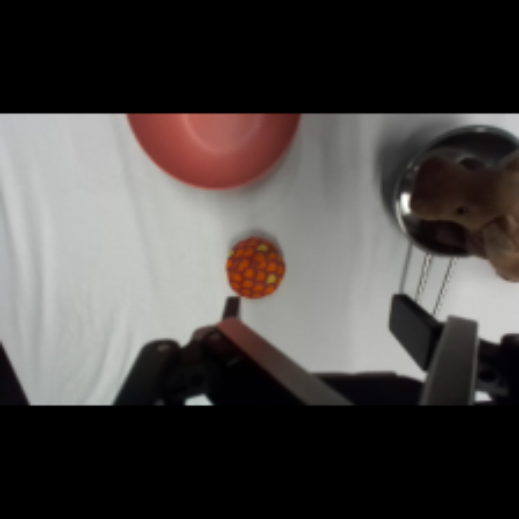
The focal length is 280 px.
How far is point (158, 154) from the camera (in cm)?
29.3
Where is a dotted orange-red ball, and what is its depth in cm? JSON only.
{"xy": [256, 267], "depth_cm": 32.4}
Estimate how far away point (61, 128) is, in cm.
33.9
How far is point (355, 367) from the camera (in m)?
0.416
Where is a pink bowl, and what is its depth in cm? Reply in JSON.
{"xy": [198, 149], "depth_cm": 32.8}
